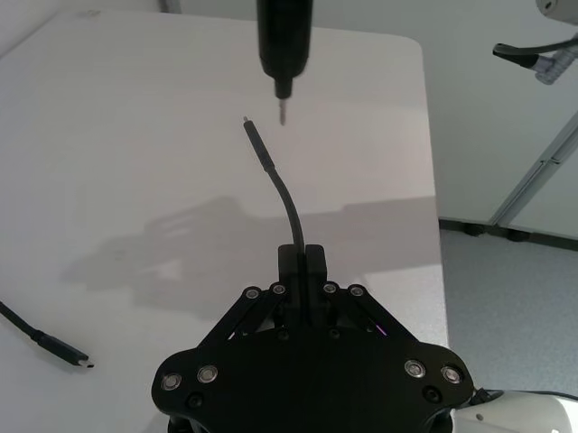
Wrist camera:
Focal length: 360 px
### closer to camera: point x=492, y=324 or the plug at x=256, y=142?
That's the plug at x=256, y=142.

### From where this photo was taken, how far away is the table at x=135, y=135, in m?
0.334 m from the camera.

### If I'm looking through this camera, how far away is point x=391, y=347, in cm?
It's about 10.9 cm away.

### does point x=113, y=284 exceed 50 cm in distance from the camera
no

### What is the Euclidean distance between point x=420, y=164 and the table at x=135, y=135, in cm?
Estimated: 26.6 cm.

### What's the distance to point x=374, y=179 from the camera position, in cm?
The depth is 31.2 cm.

